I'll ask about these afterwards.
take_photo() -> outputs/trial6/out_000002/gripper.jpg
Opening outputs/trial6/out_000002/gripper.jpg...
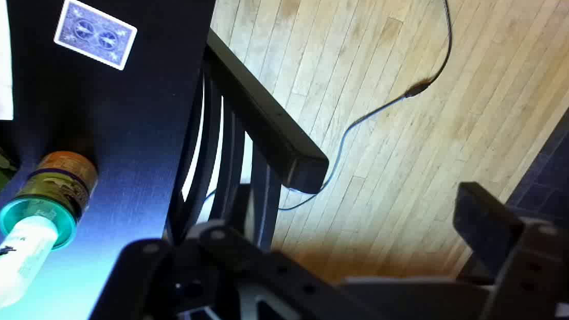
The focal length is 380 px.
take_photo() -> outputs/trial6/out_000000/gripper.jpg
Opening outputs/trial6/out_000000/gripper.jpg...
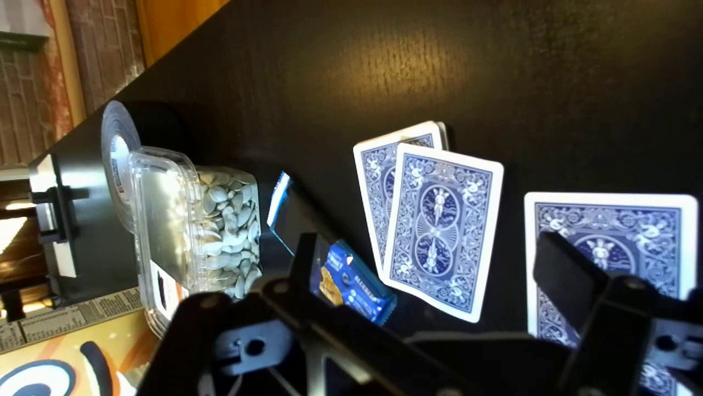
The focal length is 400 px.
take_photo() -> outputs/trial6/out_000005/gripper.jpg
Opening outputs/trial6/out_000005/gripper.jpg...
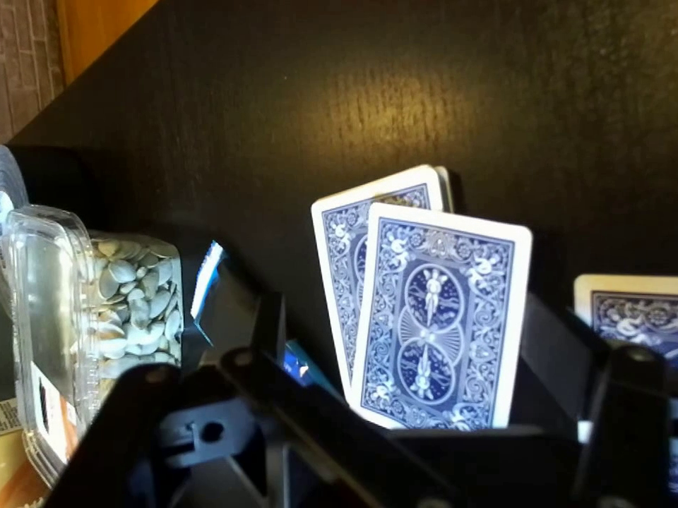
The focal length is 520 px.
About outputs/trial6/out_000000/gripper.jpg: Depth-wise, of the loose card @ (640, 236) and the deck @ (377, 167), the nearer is the loose card.
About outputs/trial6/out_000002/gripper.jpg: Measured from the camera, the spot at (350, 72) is 4.7 feet away.
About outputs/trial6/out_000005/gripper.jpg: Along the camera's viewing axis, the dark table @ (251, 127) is 0.9 feet out.
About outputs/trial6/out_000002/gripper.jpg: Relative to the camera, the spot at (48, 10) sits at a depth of 1.6 feet.
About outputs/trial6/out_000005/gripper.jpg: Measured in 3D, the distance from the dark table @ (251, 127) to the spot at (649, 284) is 0.6 feet.
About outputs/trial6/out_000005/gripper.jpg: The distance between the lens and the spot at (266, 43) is 0.8 feet.
